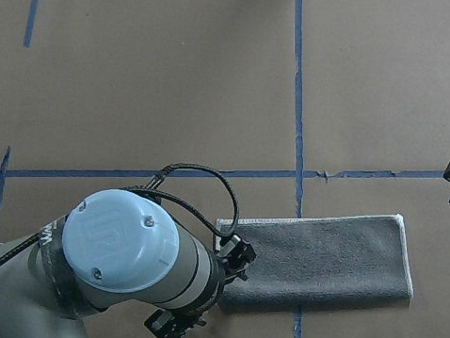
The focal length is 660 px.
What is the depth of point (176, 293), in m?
0.576
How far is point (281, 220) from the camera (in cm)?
86.3
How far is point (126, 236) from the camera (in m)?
0.484
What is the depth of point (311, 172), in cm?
89.7
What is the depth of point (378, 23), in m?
0.985
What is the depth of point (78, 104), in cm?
93.3
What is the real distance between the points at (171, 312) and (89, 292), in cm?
19.7
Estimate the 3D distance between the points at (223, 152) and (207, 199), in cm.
7.3
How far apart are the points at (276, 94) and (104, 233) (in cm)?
51.2
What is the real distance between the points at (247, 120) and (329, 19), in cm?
21.0
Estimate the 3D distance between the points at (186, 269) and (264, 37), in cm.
53.5
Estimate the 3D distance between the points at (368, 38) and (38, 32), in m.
0.489
